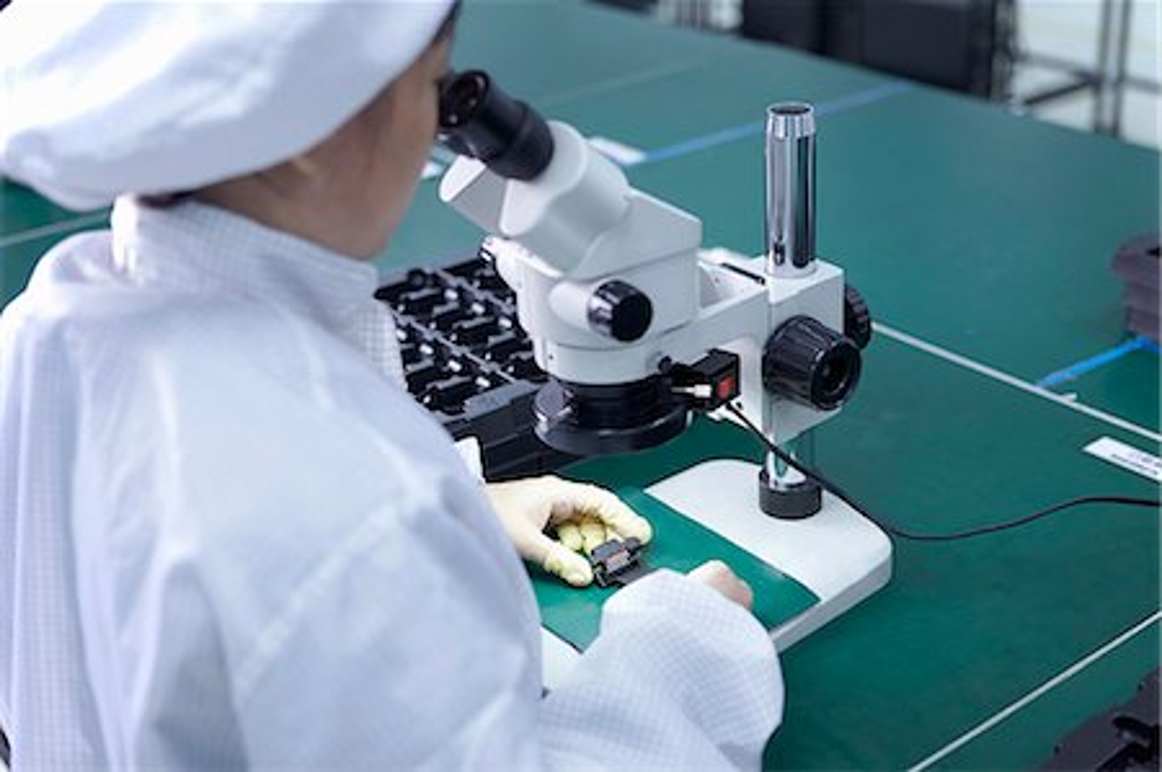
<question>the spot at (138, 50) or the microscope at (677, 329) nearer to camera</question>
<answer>the spot at (138, 50)</answer>
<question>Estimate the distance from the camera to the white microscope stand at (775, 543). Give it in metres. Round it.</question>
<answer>1.7 m</answer>
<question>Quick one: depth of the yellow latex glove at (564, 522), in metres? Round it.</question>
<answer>1.7 m</answer>
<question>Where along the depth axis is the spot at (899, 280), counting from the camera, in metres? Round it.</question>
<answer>2.2 m</answer>
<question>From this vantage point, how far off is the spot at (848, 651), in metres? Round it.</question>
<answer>1.6 m</answer>
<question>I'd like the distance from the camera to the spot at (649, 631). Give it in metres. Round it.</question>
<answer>1.5 m</answer>
